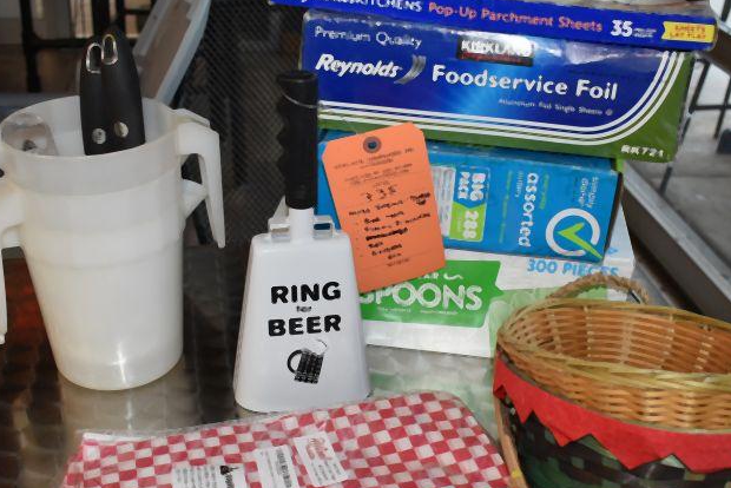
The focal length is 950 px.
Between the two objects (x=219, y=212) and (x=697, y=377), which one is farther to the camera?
(x=219, y=212)

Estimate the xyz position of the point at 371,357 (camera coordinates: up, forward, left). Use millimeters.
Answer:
(-123, 1019, -7)

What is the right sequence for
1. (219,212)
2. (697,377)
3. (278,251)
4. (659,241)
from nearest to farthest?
1. (697,377)
2. (278,251)
3. (219,212)
4. (659,241)

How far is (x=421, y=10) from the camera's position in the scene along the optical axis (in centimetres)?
92

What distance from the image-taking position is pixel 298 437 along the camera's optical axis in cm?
82

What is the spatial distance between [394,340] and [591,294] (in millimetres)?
217

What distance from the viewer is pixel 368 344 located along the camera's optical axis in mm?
1035

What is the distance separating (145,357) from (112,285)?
107mm

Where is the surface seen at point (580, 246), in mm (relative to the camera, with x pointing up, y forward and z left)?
(-3, 970, -219)

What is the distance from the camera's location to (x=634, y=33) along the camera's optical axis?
2.95 ft

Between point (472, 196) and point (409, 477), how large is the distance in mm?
318

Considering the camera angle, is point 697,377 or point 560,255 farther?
point 560,255

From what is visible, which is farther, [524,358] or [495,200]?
[495,200]

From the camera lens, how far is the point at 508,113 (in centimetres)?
94

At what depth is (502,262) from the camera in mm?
986

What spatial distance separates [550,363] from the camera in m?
0.69

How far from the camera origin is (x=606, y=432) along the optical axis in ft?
2.18

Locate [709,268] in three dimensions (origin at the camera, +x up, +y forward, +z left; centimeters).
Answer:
(-7, 268, -97)

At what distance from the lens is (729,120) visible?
3.69m

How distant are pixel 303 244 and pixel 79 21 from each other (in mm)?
4196

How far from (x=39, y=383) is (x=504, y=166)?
52cm

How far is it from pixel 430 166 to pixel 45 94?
97cm

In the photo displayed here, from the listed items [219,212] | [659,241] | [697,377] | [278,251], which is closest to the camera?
[697,377]
